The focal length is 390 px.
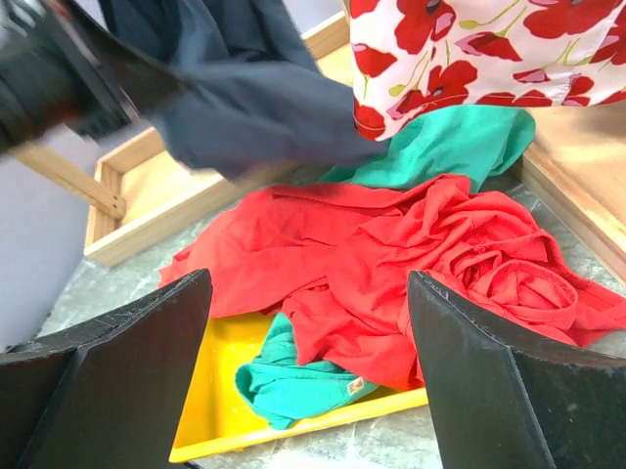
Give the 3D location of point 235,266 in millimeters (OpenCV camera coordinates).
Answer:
(-99, 39, 448)

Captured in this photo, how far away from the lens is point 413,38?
0.269 m

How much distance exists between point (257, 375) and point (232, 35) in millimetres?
341

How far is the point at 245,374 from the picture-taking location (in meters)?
0.380

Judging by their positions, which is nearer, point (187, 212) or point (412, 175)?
point (412, 175)

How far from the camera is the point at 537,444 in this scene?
0.063 metres

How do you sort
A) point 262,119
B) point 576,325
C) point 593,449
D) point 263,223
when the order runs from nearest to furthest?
point 593,449 → point 576,325 → point 262,119 → point 263,223

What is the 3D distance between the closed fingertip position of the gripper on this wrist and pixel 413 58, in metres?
0.210

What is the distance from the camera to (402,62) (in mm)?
280

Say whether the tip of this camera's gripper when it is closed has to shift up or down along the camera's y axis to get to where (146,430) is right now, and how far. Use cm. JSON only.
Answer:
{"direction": "down", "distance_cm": 3.2}

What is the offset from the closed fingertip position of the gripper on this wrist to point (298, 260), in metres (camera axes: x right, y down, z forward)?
(-0.019, 0.012, 0.274)

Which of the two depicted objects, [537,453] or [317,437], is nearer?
[537,453]

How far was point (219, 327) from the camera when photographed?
19.48 inches

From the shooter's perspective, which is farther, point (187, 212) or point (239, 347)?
point (187, 212)

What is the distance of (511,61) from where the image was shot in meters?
0.301

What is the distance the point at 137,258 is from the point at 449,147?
51.8 centimetres

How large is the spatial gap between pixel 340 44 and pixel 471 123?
0.374m

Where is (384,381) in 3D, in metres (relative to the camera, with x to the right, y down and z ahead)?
(0.056, 0.131, 0.335)

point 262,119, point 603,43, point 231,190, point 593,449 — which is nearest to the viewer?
point 593,449

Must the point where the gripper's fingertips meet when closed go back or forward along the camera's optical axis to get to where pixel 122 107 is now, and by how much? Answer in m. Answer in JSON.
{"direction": "forward", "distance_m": 0.123}

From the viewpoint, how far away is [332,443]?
380 mm

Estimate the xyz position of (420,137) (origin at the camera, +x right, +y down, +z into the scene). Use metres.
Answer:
(0.110, -0.105, 0.423)

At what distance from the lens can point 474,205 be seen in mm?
336

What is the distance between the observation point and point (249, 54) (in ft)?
1.317

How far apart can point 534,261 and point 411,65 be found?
0.197m

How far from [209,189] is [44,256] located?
370mm

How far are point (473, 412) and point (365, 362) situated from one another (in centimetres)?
26.2
